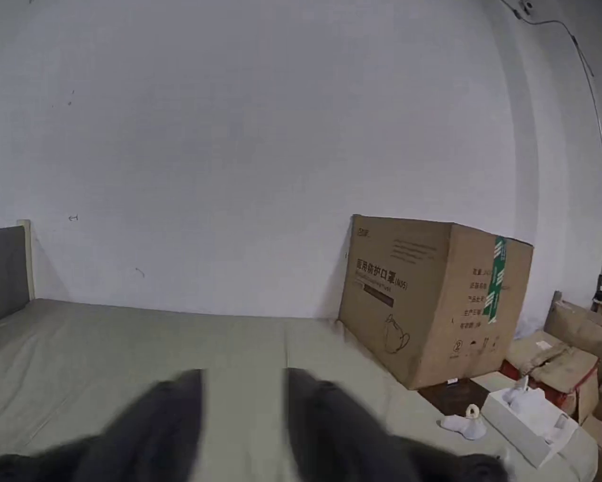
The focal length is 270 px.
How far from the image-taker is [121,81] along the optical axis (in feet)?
2.83

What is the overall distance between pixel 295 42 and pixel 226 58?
331 mm

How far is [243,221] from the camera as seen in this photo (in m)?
1.08

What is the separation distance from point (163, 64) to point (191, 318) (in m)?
1.11

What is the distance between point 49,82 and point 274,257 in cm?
140.3

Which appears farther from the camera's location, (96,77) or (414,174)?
(414,174)

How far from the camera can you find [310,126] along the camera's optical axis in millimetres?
1113

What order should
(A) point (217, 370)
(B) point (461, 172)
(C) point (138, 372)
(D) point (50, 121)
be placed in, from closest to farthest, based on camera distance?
(C) point (138, 372), (A) point (217, 370), (D) point (50, 121), (B) point (461, 172)

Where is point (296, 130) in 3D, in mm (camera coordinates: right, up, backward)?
(-5, 472, -1099)

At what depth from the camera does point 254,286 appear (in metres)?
1.12

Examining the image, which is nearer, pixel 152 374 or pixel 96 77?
pixel 152 374

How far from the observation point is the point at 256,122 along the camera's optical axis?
1.05 meters

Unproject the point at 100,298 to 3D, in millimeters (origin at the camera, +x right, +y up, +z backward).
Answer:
(-873, -245, -933)

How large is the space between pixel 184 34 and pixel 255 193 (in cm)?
82.0

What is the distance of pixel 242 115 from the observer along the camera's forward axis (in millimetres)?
1031

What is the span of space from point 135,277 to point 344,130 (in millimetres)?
1119

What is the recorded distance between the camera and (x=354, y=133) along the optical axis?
3.824 ft

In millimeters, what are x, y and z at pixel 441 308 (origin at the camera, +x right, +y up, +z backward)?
(400, -176, -685)

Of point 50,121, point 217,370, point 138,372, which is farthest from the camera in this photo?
point 50,121

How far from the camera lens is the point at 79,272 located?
2.935 feet

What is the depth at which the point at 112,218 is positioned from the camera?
0.92 meters

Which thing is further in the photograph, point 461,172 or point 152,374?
point 461,172

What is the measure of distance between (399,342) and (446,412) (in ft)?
0.89
